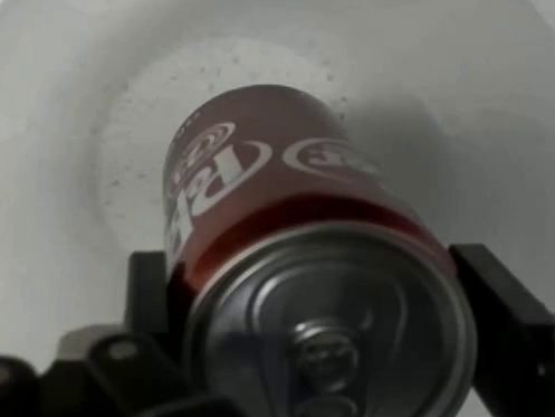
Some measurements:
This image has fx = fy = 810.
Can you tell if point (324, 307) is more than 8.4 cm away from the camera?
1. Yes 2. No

1.

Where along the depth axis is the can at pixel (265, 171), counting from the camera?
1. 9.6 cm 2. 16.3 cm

2.

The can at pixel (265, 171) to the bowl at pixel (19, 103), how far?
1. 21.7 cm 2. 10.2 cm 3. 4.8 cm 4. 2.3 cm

2.

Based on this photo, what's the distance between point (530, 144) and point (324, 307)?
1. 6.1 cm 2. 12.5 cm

2.

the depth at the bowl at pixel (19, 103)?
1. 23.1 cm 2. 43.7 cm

1.

